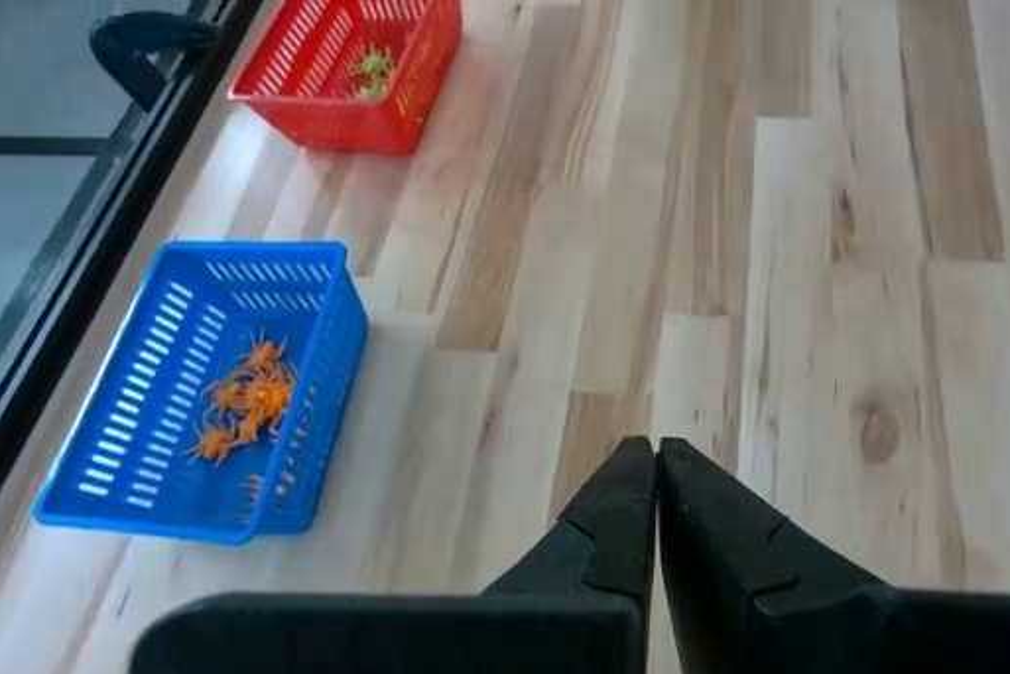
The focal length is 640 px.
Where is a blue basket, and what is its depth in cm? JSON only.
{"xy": [231, 292], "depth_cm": 37.1}
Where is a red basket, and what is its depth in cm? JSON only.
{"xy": [296, 81], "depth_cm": 44.2}
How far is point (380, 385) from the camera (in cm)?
35.5
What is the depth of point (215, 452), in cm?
34.4
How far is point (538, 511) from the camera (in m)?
0.312
